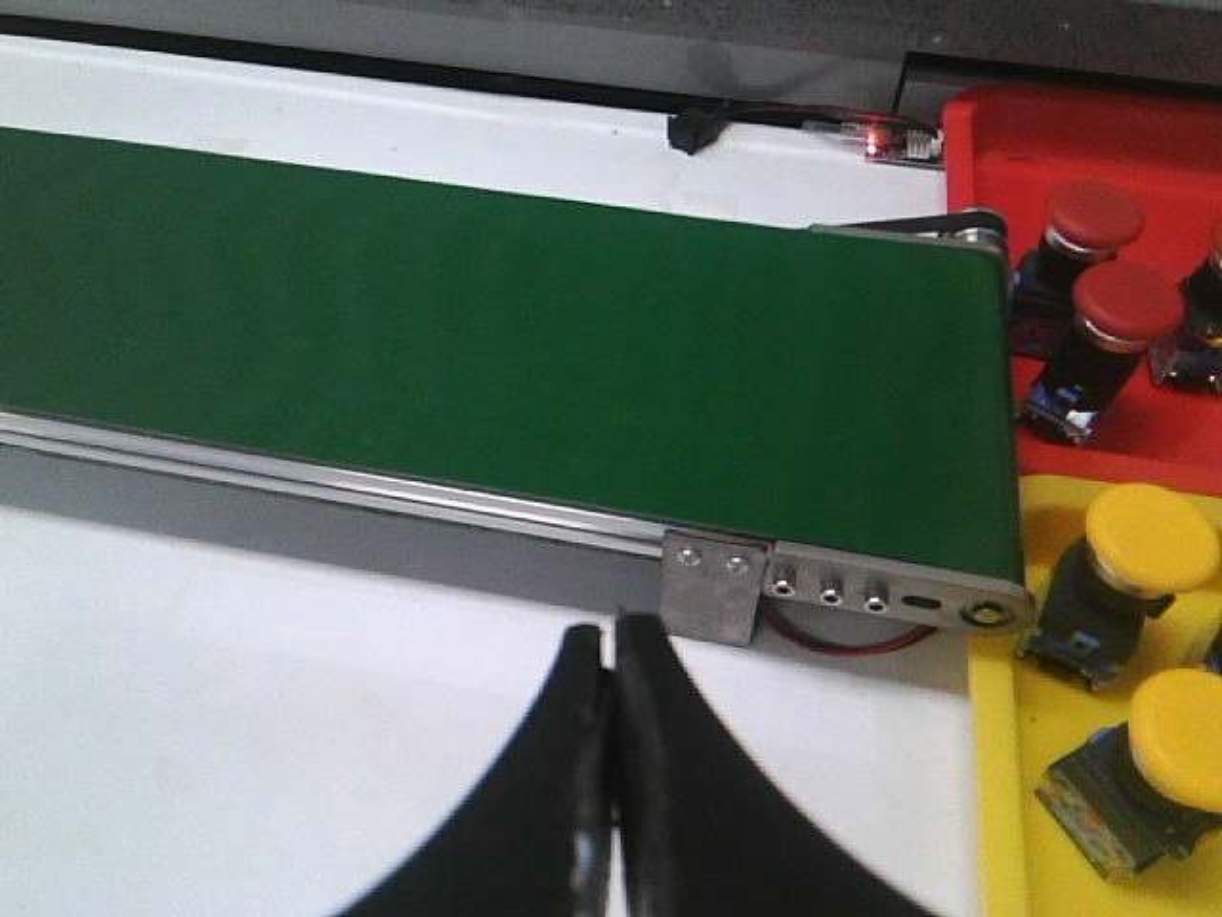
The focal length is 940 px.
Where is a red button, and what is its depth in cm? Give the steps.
Pixel: (1096, 214)
Edges: (1051, 214), (1142, 214)
Apparent span = 1142 - 1051 = 91 px
True span ≈ 3.5 cm
Distance from the camera = focal length * true span / apparent span = 940 * 3.5 / 91 = 36.2 cm
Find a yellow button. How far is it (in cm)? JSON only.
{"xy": [1148, 533], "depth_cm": 28.5}
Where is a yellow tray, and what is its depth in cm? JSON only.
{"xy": [1033, 715], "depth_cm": 32.9}
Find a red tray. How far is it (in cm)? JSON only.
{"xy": [1016, 138], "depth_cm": 51.1}
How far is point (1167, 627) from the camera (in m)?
0.349
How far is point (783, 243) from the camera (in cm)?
37.7
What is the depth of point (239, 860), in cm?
30.6
